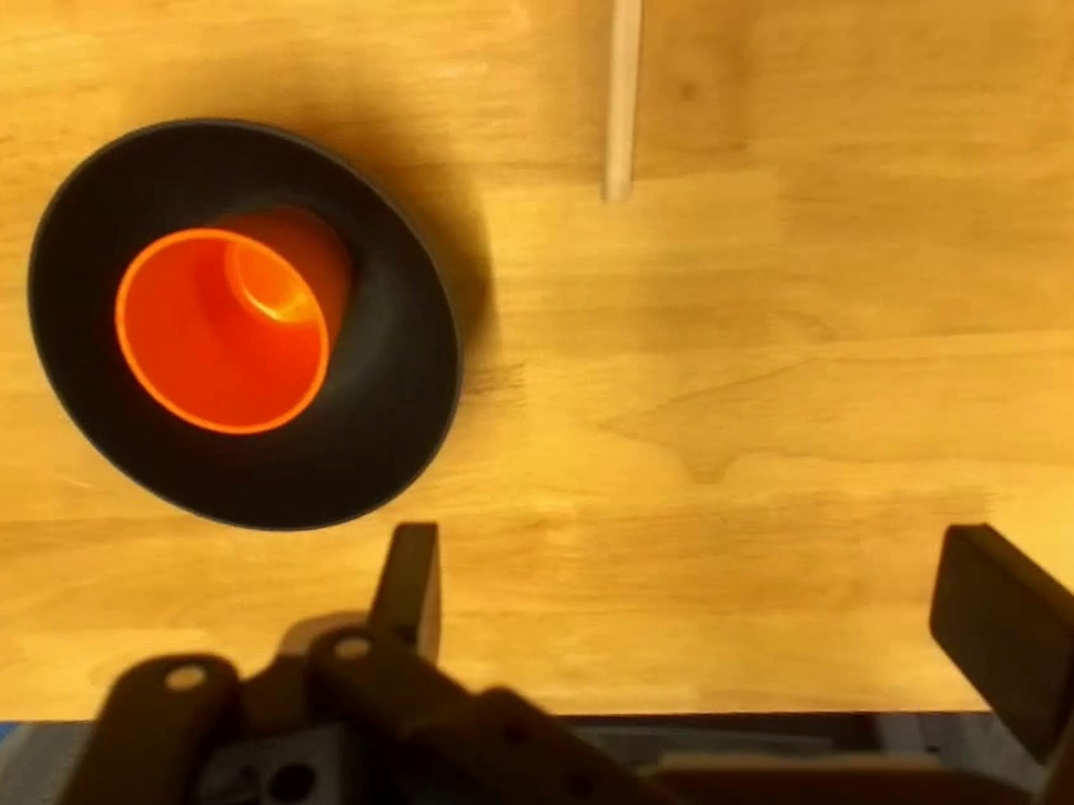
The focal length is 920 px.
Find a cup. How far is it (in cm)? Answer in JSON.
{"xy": [221, 335], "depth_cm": 39.6}
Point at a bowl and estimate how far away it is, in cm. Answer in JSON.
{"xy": [383, 416], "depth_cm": 42.1}
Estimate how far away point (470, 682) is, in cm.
52.5
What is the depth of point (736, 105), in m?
0.361
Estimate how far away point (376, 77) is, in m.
0.367
